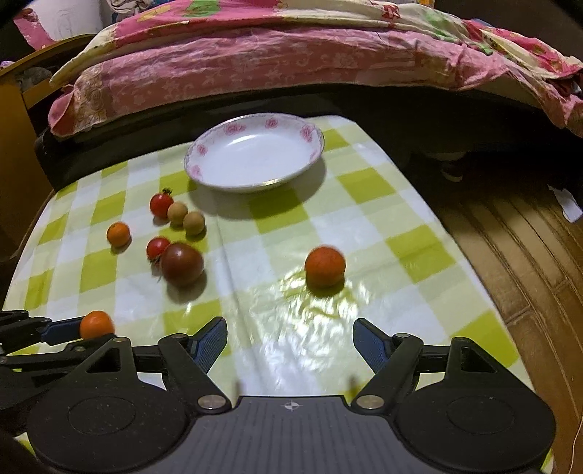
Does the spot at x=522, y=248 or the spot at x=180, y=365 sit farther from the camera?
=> spot at x=522, y=248
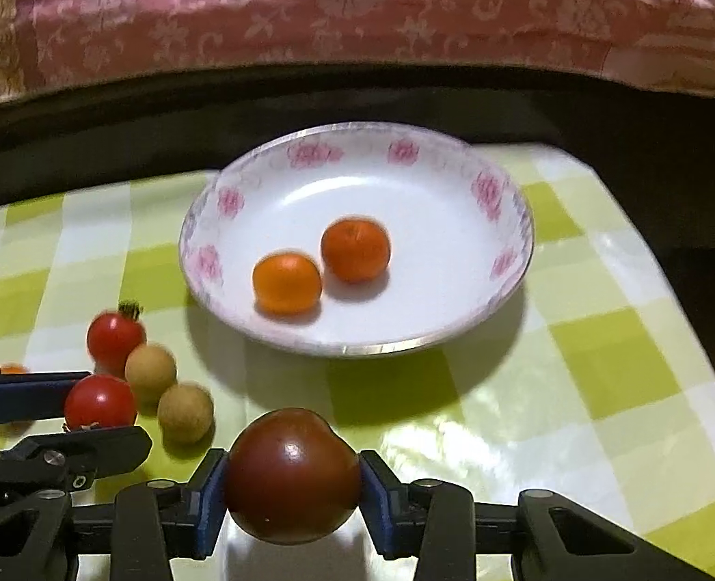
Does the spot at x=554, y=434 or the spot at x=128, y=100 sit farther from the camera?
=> spot at x=128, y=100
